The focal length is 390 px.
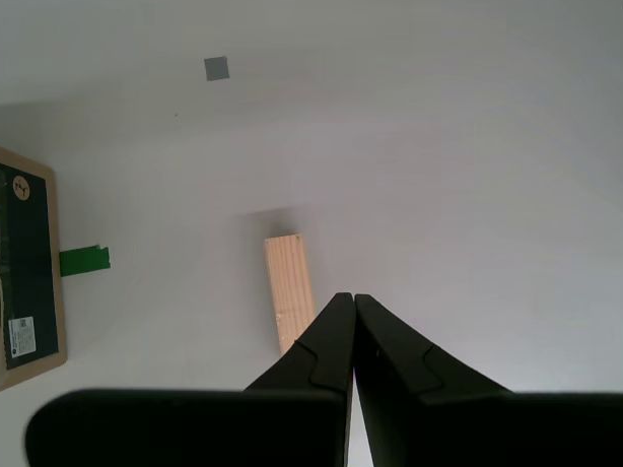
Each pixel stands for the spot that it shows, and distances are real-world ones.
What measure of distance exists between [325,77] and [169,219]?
9.19 inches

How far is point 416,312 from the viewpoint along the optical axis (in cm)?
41.3

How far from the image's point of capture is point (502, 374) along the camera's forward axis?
0.409 metres

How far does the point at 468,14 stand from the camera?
0.462 meters

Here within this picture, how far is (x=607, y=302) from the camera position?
421 mm

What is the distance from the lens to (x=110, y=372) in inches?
15.50

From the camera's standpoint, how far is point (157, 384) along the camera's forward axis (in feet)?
1.294

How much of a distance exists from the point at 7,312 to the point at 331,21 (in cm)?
43.5

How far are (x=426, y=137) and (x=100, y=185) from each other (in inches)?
14.12

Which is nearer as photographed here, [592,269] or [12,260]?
[12,260]

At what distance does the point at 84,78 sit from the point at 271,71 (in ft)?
0.673

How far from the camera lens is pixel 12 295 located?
32.6 cm

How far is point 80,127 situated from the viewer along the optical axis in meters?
0.425

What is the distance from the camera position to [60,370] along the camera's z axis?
392 millimetres

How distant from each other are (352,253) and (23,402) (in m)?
0.362

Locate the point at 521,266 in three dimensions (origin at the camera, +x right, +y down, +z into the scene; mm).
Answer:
(231, 36, 424)

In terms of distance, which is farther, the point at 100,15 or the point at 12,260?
the point at 100,15

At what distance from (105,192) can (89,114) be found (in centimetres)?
9.0

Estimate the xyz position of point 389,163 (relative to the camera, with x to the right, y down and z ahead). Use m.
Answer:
(0.086, -0.077, 0.433)

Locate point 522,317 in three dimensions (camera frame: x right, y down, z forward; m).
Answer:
(0.229, 0.091, 0.416)
